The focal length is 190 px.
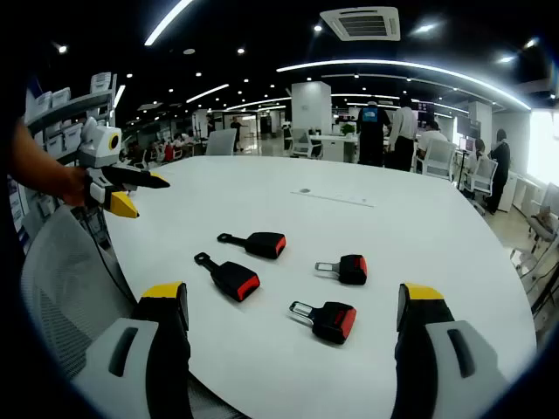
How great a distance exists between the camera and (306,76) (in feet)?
16.156

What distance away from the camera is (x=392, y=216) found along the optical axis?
46.6cm

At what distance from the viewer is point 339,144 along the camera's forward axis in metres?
3.112

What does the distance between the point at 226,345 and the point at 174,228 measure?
1.262 feet

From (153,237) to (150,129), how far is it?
733.7 cm

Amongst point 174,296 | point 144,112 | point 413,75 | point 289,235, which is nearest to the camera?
point 174,296

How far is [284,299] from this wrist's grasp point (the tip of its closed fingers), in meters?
0.151

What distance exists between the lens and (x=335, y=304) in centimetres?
21.7

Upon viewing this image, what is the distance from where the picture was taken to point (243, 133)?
6.039m

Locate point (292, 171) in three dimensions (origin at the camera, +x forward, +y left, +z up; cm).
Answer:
(96.9, -3.9, 18.6)

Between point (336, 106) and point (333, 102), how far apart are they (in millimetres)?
227

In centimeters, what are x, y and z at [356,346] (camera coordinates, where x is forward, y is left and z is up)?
(16.9, -9.0, -17.4)

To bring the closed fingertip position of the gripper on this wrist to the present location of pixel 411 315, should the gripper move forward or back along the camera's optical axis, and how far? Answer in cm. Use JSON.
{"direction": "back", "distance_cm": 6.5}

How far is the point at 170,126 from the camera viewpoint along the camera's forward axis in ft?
18.588

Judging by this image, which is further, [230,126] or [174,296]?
[230,126]

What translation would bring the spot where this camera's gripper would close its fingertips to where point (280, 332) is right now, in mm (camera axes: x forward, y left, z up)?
(77, 9, -102)

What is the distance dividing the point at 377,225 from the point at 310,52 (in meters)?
4.786

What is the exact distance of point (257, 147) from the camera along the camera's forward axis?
5693 millimetres

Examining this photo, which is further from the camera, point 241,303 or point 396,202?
point 396,202

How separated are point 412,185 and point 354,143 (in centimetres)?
272.1

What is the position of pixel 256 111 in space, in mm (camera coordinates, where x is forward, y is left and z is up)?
(6065, 1036, 3473)

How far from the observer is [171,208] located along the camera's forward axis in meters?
0.588

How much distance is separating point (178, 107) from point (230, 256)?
25.712 ft

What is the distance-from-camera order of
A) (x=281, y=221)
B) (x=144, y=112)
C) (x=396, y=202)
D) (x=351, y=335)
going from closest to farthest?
(x=351, y=335)
(x=281, y=221)
(x=396, y=202)
(x=144, y=112)

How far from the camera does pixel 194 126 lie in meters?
6.043

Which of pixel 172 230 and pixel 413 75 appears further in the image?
pixel 413 75

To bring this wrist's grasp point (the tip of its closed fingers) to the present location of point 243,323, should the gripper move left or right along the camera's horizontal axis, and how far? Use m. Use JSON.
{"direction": "left", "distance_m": 0.061}
